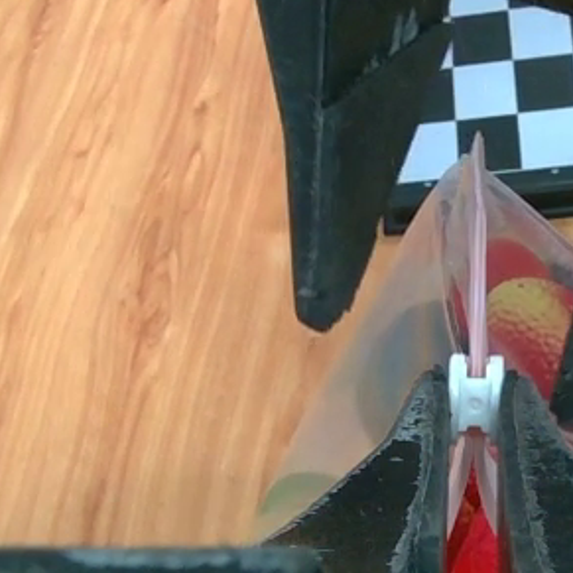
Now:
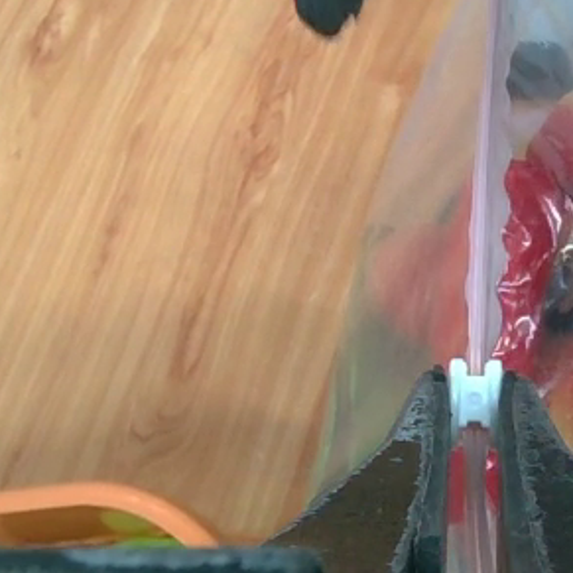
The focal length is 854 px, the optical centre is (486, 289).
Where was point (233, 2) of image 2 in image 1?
[103, 164]
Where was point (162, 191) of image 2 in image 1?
[48, 372]
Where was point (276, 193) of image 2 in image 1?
[171, 359]
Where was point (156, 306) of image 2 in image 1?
[54, 496]
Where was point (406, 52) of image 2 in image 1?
hidden
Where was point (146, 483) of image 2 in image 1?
out of view
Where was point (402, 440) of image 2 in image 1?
on the gripper
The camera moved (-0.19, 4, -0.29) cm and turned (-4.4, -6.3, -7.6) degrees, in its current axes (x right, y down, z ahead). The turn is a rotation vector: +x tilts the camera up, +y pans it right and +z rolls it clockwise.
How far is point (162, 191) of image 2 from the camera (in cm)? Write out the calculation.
Match in image 1: (48, 372)
Lens distortion: small
With the camera's turn undone = (48, 372) rotated by (4.4, 6.3, 7.6) degrees = (159, 254)
Shift in y = 254 − 191 = 63 px
Pixels from centre = 254 − 289 = -35 px
Depth = (focal length × move down − pixels from centre × move ahead) / shift = (854 × 4 − (-35) × (-0.29)) / 63 = (3416 − 10.15) / 63 = 3405.85 / 63 = 54.1 cm
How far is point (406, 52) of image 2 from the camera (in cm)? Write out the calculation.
Match in image 1: hidden, so can't triangulate
Depth by eye ≈ 53.2 cm
